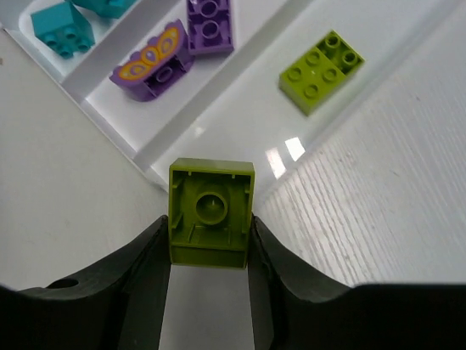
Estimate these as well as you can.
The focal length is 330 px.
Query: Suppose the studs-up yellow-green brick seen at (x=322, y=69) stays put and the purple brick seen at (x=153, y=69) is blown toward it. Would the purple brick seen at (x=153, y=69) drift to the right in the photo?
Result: yes
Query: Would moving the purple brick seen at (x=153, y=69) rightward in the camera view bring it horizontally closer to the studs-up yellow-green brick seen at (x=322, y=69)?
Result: yes
